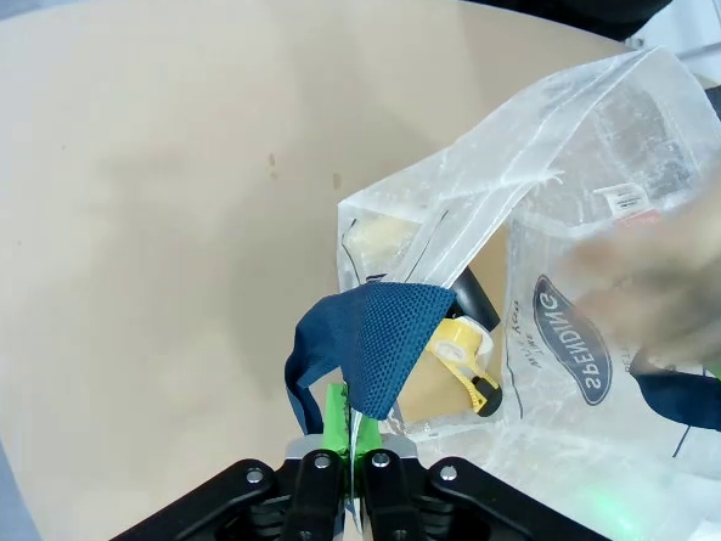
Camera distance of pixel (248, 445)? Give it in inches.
about 15.2 inches
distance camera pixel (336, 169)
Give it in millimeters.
about 397 millimeters
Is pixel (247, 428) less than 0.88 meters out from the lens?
yep
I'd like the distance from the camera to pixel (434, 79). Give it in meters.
about 0.415 meters
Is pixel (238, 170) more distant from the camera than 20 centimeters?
yep
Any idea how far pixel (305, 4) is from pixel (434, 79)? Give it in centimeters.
about 15.0 centimeters
